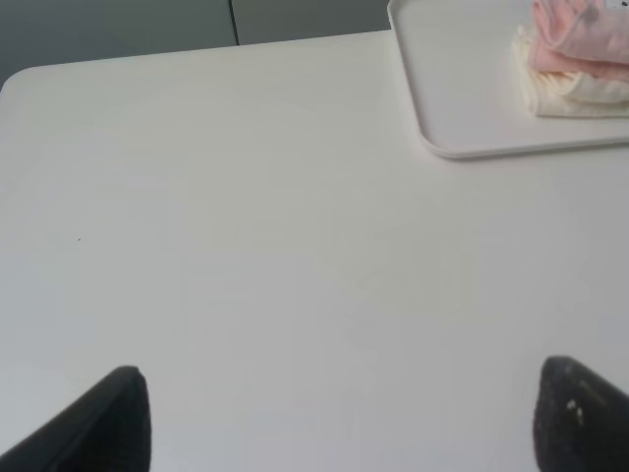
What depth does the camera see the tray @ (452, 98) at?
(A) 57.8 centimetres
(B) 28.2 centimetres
A
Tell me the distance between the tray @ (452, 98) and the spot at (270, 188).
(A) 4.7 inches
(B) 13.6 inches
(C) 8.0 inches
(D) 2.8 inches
C
